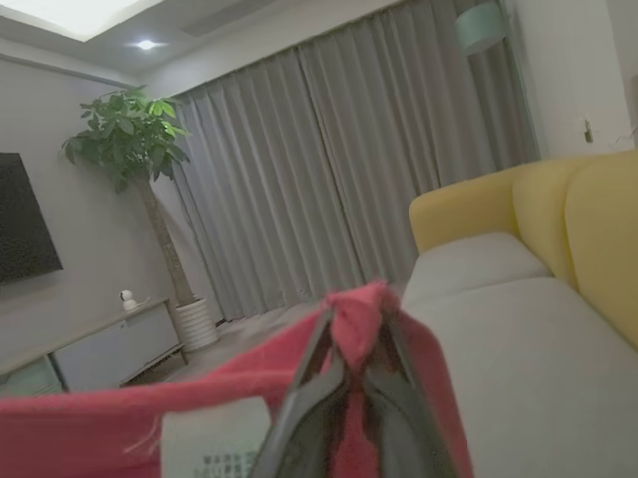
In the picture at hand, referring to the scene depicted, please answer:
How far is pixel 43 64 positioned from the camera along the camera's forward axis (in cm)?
322.4

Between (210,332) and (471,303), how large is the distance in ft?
8.650

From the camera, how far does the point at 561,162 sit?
1.667 metres

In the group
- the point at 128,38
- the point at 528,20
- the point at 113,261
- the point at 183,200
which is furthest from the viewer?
the point at 183,200

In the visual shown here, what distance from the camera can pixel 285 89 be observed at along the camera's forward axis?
12.401 ft

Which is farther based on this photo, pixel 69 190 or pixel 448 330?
pixel 69 190

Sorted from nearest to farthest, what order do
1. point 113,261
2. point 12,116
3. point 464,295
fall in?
1. point 464,295
2. point 12,116
3. point 113,261

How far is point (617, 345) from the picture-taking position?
0.799 metres

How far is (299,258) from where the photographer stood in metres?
3.973

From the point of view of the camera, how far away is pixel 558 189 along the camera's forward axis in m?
1.417

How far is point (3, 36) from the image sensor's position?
2.981 metres

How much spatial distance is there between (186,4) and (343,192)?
5.713ft

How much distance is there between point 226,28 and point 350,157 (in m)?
1.449

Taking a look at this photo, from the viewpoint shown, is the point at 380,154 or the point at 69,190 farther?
the point at 380,154

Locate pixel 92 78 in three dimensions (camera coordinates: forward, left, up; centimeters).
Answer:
(368.2, 174.9, 124.2)

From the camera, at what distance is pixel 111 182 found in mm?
3495

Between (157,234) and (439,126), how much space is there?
233.8cm

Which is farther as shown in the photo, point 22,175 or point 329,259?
point 329,259

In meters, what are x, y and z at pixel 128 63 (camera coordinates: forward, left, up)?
(3.929, 1.574, 1.446)

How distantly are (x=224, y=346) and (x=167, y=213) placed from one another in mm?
1293

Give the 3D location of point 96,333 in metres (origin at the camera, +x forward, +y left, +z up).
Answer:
(2.489, 1.220, -0.525)

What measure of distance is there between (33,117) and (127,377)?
1.797 meters

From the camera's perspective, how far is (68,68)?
3414 millimetres
